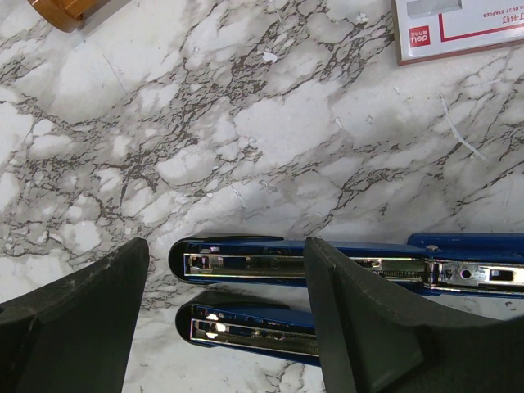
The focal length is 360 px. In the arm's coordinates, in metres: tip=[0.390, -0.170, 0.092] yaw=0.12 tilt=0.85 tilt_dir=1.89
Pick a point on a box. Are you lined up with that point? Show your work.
Box: at (442, 28)
Where the gripper would land if lowered straight down: (258, 224)
Error right in the image ≈ 0.100 m
Error up in the image ≈ 0.107 m
Image right, in the arm's axes = (cos(yaw), sin(yaw)) = (cos(0.12), sin(0.12)) = (0.993, 0.120)
Image up, in the arm's axes = (-sin(yaw), cos(yaw)) = (-0.120, 0.993)
Move = error right · image right + error up · image up = 0.100 · (0.993, 0.120) + 0.107 · (-0.120, 0.993) = (0.086, 0.118) m
Target = tip + move = (0.390, -0.170) + (0.086, 0.118) = (0.476, -0.052) m
Length of the move = √(0.086² + 0.118²) = 0.146 m
Lined up (within 0.02 m)? 0.146 ≥ 0.02, so no
